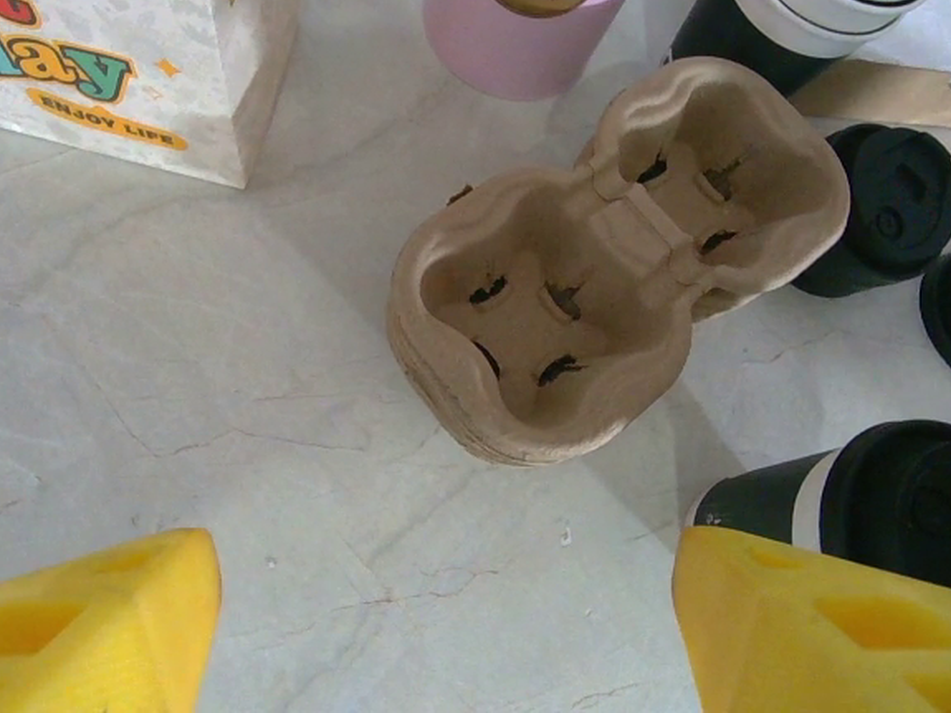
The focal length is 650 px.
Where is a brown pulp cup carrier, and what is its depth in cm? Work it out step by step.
Position in the image: (616, 258)
Endpoints: (535, 169), (690, 348)
Span in the image = √((690 - 535)² + (348 - 169)²) = 237 px
True span ≈ 9.6 cm
Distance from the camera = focal length × true span / span in the image = 650 × 9.6 / 237 = 26.3 cm
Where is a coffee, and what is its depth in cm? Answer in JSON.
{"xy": [897, 498], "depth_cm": 20.2}
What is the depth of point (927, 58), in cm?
37.3
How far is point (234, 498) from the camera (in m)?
0.287
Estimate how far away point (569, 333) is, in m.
0.294
